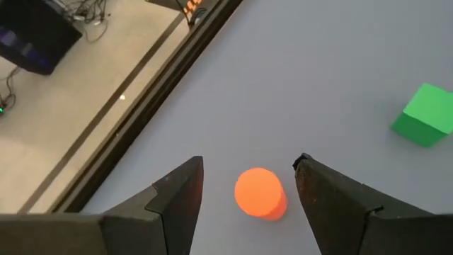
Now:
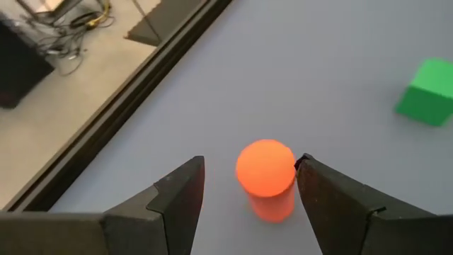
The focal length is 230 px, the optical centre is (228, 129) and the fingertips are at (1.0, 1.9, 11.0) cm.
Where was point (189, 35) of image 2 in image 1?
[211, 27]
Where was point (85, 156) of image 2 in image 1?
[117, 153]
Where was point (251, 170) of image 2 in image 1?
[246, 193]
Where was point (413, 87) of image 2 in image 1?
[404, 113]
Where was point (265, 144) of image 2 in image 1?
[257, 172]
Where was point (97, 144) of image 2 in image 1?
[126, 144]
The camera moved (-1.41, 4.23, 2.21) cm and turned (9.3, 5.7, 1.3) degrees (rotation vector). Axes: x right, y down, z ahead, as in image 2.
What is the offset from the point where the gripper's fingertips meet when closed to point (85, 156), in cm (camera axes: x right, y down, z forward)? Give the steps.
Same point in image 1: (117, 153)
Lens distortion: small
With the camera's turn undone = (117, 153) rotated by (-9.3, -5.7, -1.3) degrees = (84, 197)
Parallax in y = 197 - 156 = 41 px
Pixels from centre = 197 - 129 = 68 px
Depth = (focal length * move down - pixels from centre * move ahead) / parallax = (230 * 4.23 - 68 * 2.21) / 41 = (972.9 - 150.28) / 41 = 822.62 / 41 = 20.1 cm
Right of the camera = (x - centre x) * depth / focal length = (85 - 228) * 20.1 / 230 = -12.5 cm
Down from the camera = (y - centre y) * depth / focal length = (156 - 129) * 20.1 / 230 = 2.4 cm
Offset = (right, down, depth) - fingertips = (-12.5, 2.4, 20.1) - (1.0, 1.9, 11.0) = (-13.5, 0.5, 9.1) cm
Is that point where the fingertips would close? no
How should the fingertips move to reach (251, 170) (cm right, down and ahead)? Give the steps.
Same point in image 1: (246, 193)
Lens distortion: small
With the camera's turn undone = (246, 193) rotated by (-9.3, -5.7, -1.3) degrees = (225, 235)
Parallax in y = 235 - 170 = 65 px
Pixels from centre = 235 - 129 = 106 px
Depth = (focal length * move down - pixels from centre * move ahead) / parallax = (230 * 4.23 - 106 * 2.21) / 65 = (972.9 - 234.26) / 65 = 738.64 / 65 = 11.4 cm
Right of the camera = (x - centre x) * depth / focal length = (251 - 228) * 11.4 / 230 = 1.1 cm
Down from the camera = (y - centre y) * depth / focal length = (170 - 129) * 11.4 / 230 = 2.0 cm
Offset = (right, down, depth) - fingertips = (1.1, 2.0, 11.4) - (1.0, 1.9, 11.0) = (0.1, 0.1, 0.4) cm
Is that point where the fingertips would close? yes
